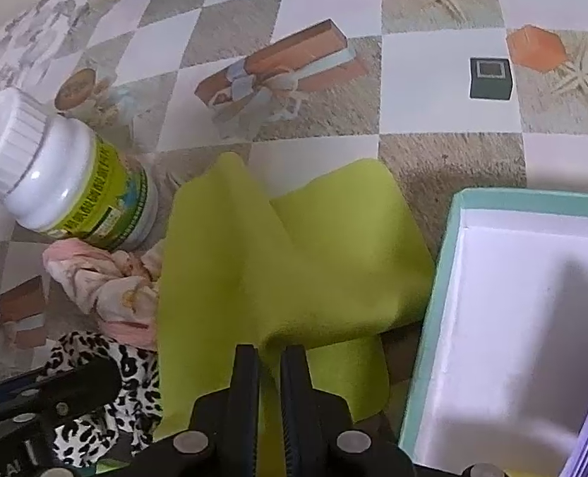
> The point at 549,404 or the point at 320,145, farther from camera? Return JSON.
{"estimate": "point at 320,145"}
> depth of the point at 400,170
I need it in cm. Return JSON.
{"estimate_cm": 18.3}
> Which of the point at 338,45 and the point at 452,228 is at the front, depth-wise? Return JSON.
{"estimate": "point at 452,228"}
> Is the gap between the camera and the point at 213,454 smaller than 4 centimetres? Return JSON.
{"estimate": false}
